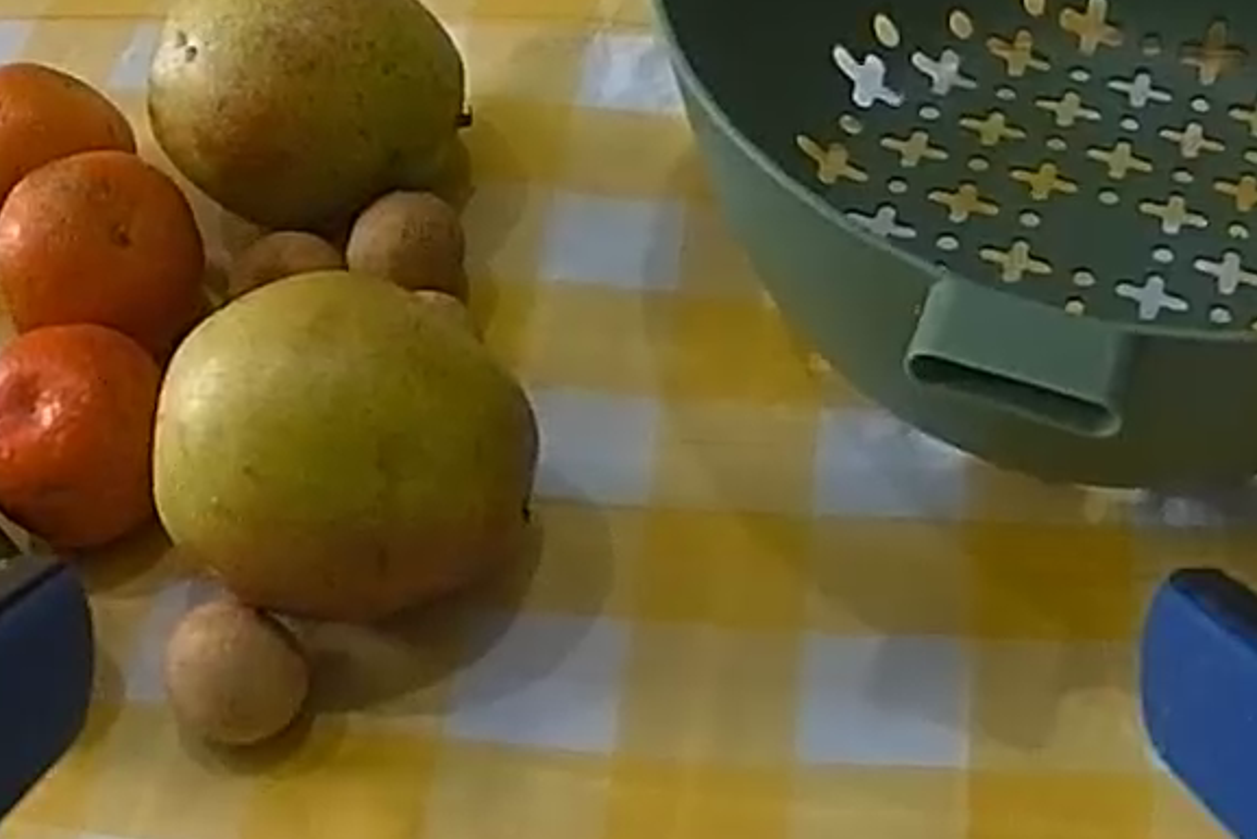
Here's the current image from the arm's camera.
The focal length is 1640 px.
Would light from a torch held at the green colander have to travel right or left across the picture to reach the brown fruit @ (229, 674)?
A: left B: right
=> A: left
Suppose I mirror this picture across its vertical axis. Would the green colander then appear on the right or left?
A: left B: right
=> A: left
